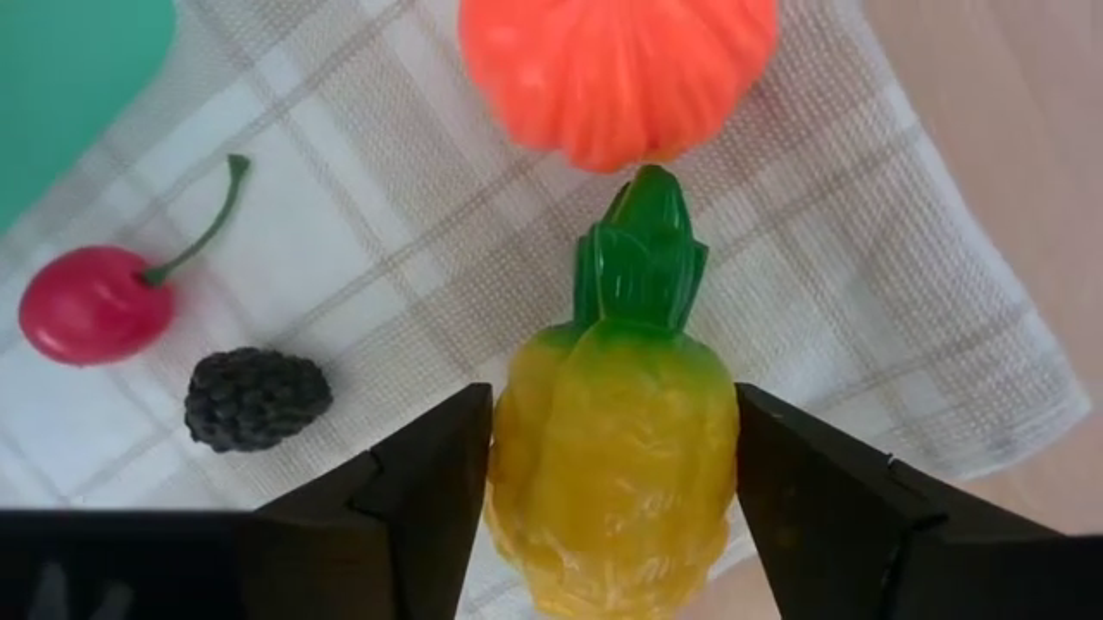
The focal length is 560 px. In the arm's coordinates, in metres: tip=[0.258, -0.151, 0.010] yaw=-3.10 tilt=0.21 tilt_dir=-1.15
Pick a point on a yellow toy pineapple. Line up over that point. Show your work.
Yellow toy pineapple: pixel (614, 474)
Spot straight below the gripper: (608, 413)
Error right in the picture ≈ 0.001 m
Error up in the picture ≈ 0.001 m
Picture right, in the arm's axes = (cos(yaw), sin(yaw)) = (cos(-3.10), sin(-3.10)) = (-0.999, -0.042)
Picture up, in the arm's axes = (-sin(yaw), cos(yaw)) = (0.042, -0.999)
Move = error right × picture right + error up × picture up = 0.001 × (-0.999, -0.042) + 0.001 × (0.042, -0.999) = (-0.001, -0.001) m
Goal = tip + move = (0.258, -0.151) + (-0.001, -0.001) = (0.257, -0.152) m
Length of the move = √((-0.001)² + (-0.001)²) = 0.001 m
Lined up already (within 0.02 m)? 0.001 < 0.02, so yes
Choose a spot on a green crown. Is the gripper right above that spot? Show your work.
Green crown: pixel (638, 259)
Spot straight below the gripper: (608, 413)
Error right in the picture ≈ 0.004 m
Error up in the picture ≈ 0.031 m
Picture right, in the arm's axes = (cos(yaw), sin(yaw)) = (cos(-3.10), sin(-3.10)) = (-0.999, -0.042)
Picture up, in the arm's axes = (-sin(yaw), cos(yaw)) = (0.042, -0.999)
Move = error right × picture right + error up × picture up = 0.004 × (-0.999, -0.042) + 0.031 × (0.042, -0.999) = (-0.003, -0.031) m
Goal = tip + move = (0.258, -0.151) + (-0.003, -0.031) = (0.255, -0.182) m
Length of the move = √((-0.003)² + (-0.031)²) = 0.031 m
Lined up (within 0.02 m)? 0.031 ≥ 0.02, so no
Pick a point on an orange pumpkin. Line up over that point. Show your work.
Orange pumpkin: pixel (616, 69)
Spot straight below the gripper: (608, 413)
Error right in the picture ≈ 0.000 m
Error up in the picture ≈ 0.057 m
Picture right, in the arm's axes = (cos(yaw), sin(yaw)) = (cos(-3.10), sin(-3.10)) = (-0.999, -0.042)
Picture up, in the arm's axes = (-sin(yaw), cos(yaw)) = (0.042, -0.999)
Move = error right × picture right + error up × picture up = 0.000 × (-0.999, -0.042) + 0.057 × (0.042, -0.999) = (0.002, -0.057) m
Goal = tip + move = (0.258, -0.151) + (0.002, -0.057) = (0.260, -0.208) m
Length of the move = √(0.002² + (-0.057)²) = 0.057 m
Lined up already (within 0.02 m)? 0.057 ≥ 0.02, so no
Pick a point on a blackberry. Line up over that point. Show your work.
Blackberry: pixel (255, 400)
Spot straight below the gripper: (608, 413)
Error right in the picture ≈ -0.070 m
Error up in the picture ≈ 0.002 m
Picture right, in the arm's axes = (cos(yaw), sin(yaw)) = (cos(-3.10), sin(-3.10)) = (-0.999, -0.042)
Picture up, in the arm's axes = (-sin(yaw), cos(yaw)) = (0.042, -0.999)
Move = error right × picture right + error up × picture up = -0.070 × (-0.999, -0.042) + 0.002 × (0.042, -0.999) = (0.070, 0.001) m
Goal = tip + move = (0.258, -0.151) + (0.070, 0.001) = (0.328, -0.150) m
Length of the move = √(0.070² + 0.001²) = 0.070 m
Lined up already (within 0.02 m)? 0.070 ≥ 0.02, so no
